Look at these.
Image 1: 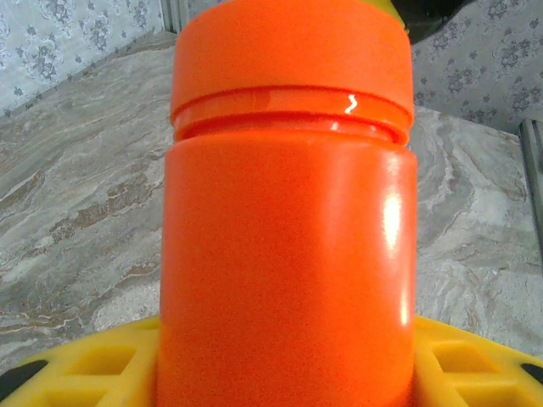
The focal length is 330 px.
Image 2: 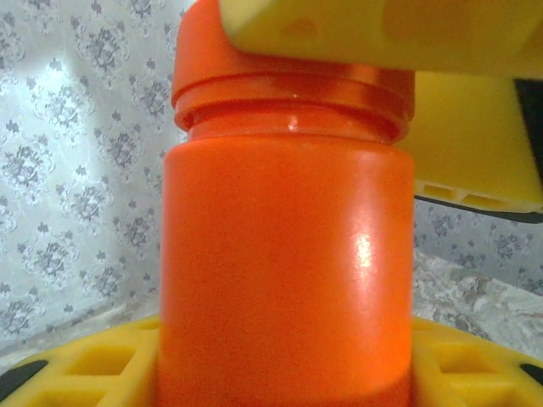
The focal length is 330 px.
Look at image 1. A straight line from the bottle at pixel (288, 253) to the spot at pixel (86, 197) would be 39.8 cm long.
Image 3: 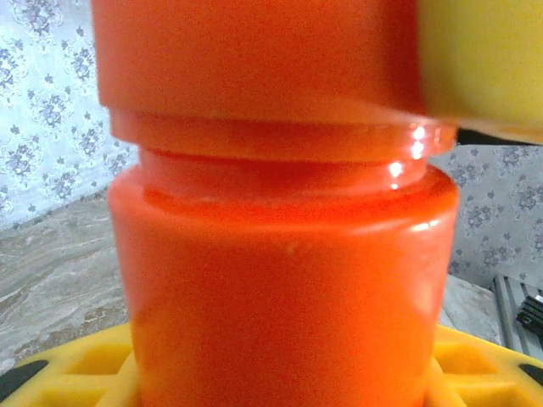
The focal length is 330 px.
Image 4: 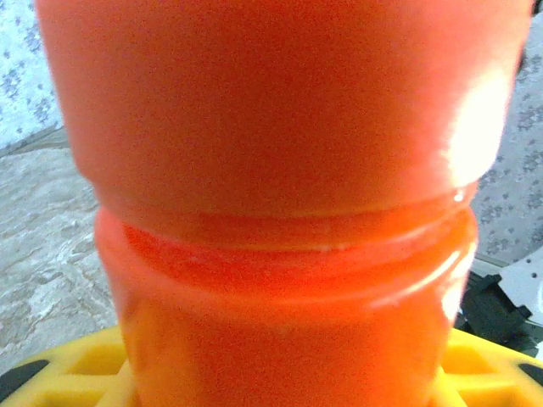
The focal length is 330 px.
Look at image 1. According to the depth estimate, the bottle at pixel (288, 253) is 4.9 cm from the camera.
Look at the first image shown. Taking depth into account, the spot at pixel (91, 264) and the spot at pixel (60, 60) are 37.7 cm apart.
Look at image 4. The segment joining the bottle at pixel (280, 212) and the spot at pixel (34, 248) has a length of 49.1 cm.
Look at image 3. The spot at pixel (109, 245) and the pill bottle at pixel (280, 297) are 53.0 cm apart.
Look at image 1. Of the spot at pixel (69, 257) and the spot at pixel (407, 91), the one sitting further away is the spot at pixel (69, 257).
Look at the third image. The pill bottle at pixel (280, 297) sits 4.7 cm from the camera.
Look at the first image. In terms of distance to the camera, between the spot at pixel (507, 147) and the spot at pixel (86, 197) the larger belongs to the spot at pixel (507, 147).
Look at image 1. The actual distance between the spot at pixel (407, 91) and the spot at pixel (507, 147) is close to 59.9 cm.
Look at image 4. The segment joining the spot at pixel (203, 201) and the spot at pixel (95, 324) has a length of 40.0 cm.
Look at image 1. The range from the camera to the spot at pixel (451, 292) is 34.9 cm.
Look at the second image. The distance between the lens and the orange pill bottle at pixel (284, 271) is 5.2 cm.
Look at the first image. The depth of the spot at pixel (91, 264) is 32.8 cm.
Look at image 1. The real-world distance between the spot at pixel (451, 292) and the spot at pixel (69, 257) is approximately 39.4 cm.
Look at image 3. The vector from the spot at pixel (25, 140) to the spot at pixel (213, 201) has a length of 56.9 cm.
